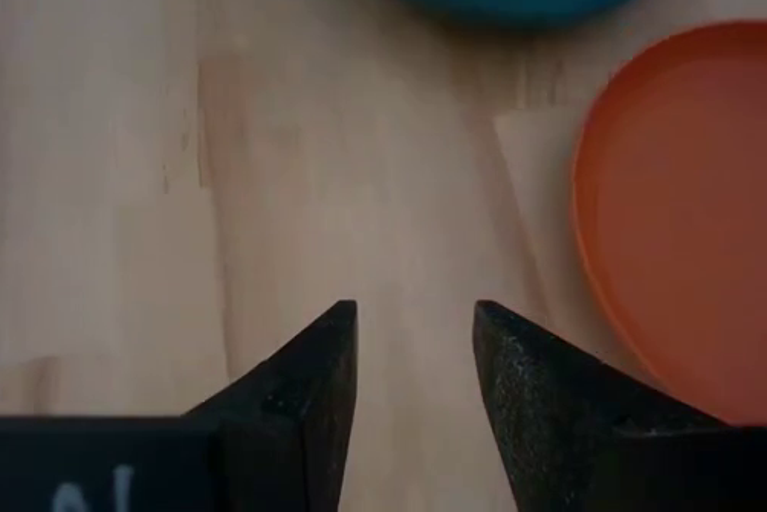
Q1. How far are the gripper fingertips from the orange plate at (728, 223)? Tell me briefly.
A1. From the end effector fingertips to the orange plate at (728, 223) it is 198 millimetres.

